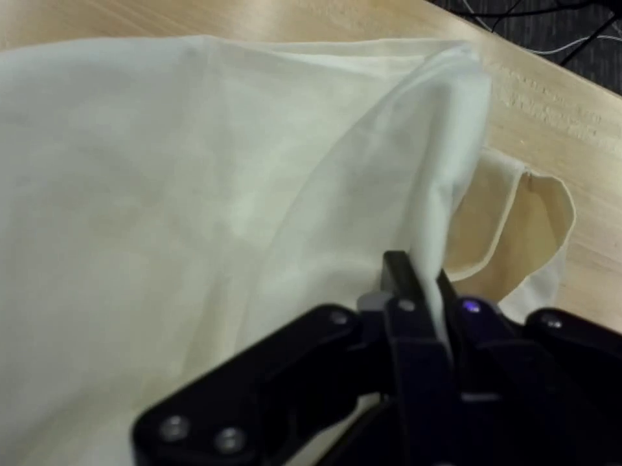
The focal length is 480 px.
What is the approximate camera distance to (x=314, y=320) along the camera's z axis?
0.117m

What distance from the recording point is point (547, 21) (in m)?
1.506

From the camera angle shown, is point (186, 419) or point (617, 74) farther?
point (617, 74)

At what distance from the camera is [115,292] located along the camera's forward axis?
22.8 centimetres

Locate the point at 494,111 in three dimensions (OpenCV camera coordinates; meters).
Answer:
(0.116, -0.077, 0.298)

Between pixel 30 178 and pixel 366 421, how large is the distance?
195 millimetres

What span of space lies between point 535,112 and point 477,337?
244 mm

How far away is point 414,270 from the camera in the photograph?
0.151 meters

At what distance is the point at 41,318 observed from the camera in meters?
0.217

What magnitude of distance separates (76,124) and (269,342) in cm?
17.0

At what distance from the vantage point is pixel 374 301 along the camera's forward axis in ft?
0.458

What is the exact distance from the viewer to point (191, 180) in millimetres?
239

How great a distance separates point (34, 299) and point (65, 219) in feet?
0.123

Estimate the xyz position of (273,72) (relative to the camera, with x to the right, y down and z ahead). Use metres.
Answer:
(-0.020, -0.085, 0.252)

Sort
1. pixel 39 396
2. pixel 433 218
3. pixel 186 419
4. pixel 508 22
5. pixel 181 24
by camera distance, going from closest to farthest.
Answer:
pixel 186 419 → pixel 433 218 → pixel 39 396 → pixel 181 24 → pixel 508 22

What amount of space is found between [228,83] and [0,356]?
0.538 ft

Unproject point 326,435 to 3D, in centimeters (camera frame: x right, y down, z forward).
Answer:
(0.4, 4.9, 11.6)

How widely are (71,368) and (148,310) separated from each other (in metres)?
0.041

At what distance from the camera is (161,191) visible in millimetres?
234

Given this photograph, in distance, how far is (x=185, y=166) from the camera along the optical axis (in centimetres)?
23.9

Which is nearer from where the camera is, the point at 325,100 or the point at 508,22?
the point at 325,100

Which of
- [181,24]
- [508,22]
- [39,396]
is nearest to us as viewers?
[39,396]

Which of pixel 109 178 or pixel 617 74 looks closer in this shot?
pixel 109 178
